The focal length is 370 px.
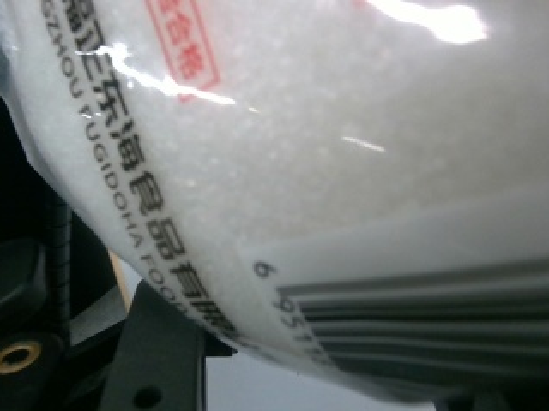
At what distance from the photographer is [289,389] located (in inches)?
7.26

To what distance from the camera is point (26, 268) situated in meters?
0.23

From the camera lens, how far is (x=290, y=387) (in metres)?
0.18

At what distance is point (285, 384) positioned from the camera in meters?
0.19
